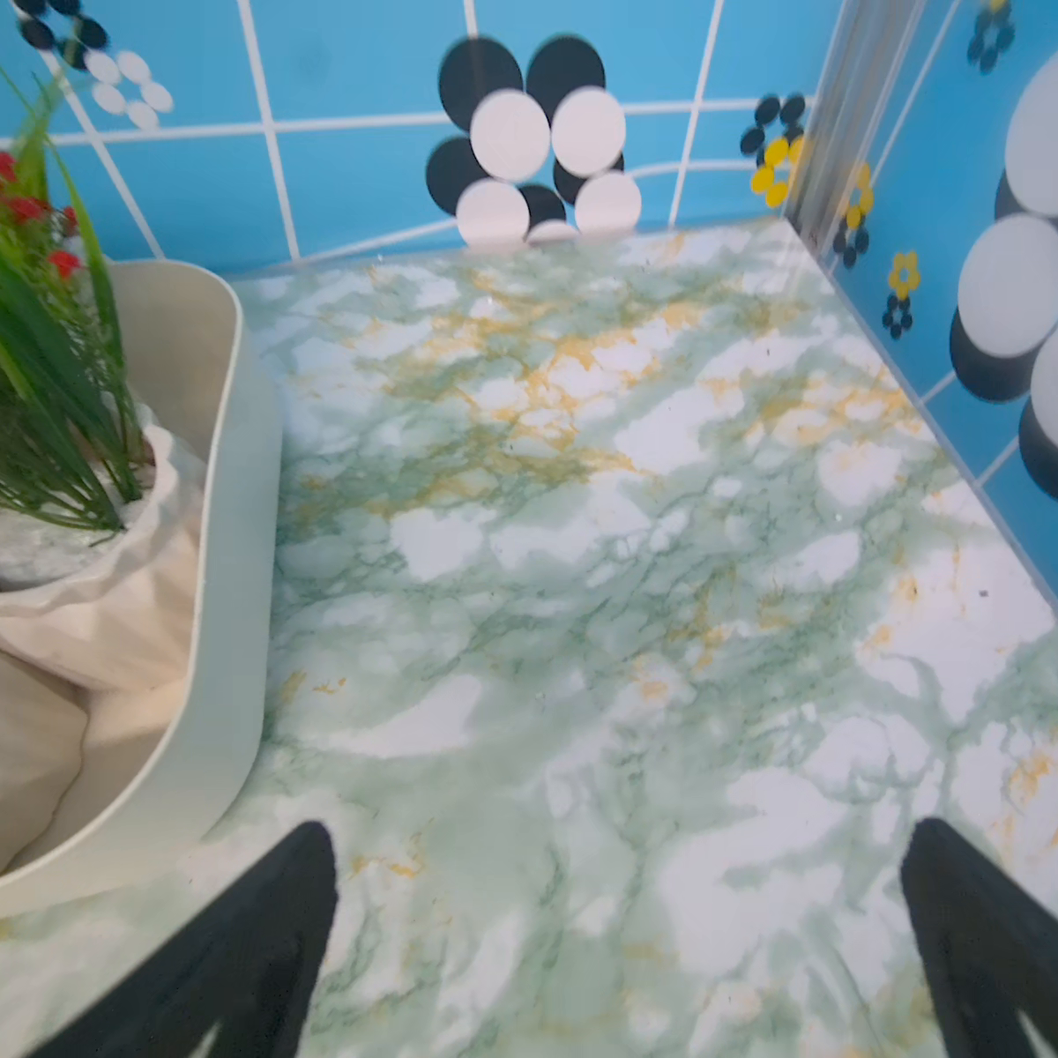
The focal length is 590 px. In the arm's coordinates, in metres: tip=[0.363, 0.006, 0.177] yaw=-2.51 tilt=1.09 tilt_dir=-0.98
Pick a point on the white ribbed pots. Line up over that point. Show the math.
White ribbed pots: pixel (93, 588)
Going straight down, the gripper lands at: (569, 923)
Error right in the picture ≈ -0.167 m
Error up in the picture ≈ 0.081 m
Picture right, in the arm's axes = (cos(yaw), sin(yaw)) = (cos(-2.51), sin(-2.51)) = (-0.807, -0.590)
Picture up, in the arm's axes = (-sin(yaw), cos(yaw)) = (0.590, -0.807)
Move = error right · picture right + error up · picture up = -0.167 · (-0.807, -0.590) + 0.081 · (0.590, -0.807) = (0.183, 0.033) m
New position = tip + move = (0.363, 0.006) + (0.183, 0.033) = (0.546, 0.039) m
Distance to move = √(0.183² + 0.033²) = 0.186 m
Already lined up (within 0.02 m)? 0.186 ≥ 0.02, so no
